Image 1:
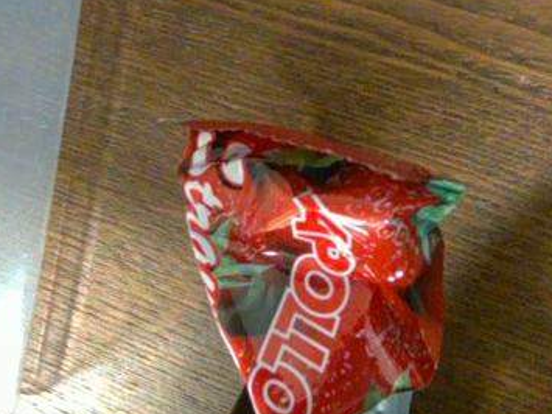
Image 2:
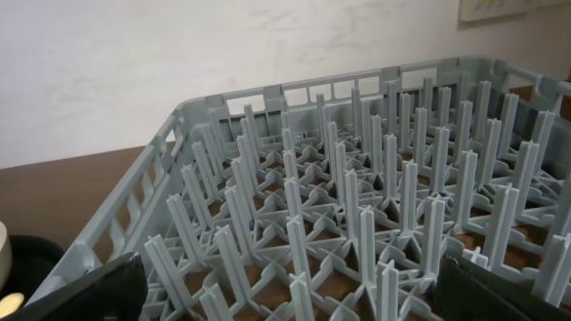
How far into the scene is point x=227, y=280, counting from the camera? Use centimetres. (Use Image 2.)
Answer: 29.6
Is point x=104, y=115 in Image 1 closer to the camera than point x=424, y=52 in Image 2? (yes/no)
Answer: Yes
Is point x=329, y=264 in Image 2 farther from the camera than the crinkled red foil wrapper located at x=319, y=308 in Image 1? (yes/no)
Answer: Yes
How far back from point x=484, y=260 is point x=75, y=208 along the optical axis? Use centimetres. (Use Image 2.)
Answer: 20.7
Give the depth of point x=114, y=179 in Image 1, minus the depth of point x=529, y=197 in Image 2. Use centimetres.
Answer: -20.8
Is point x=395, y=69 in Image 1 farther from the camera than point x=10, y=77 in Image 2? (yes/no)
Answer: No
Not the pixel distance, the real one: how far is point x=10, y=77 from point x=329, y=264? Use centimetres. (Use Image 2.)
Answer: 63.5
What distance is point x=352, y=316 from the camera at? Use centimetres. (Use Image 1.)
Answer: 7.0
